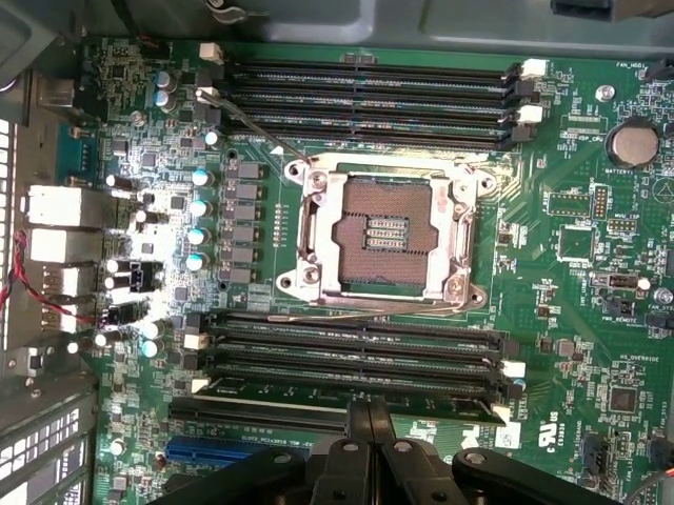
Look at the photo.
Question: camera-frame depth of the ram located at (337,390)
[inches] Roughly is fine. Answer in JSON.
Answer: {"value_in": 8}

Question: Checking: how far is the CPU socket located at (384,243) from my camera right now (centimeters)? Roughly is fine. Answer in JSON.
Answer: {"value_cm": 20}

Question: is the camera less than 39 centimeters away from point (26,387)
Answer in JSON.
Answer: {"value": true}

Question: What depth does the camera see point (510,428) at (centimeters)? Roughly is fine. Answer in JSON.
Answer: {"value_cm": 20}

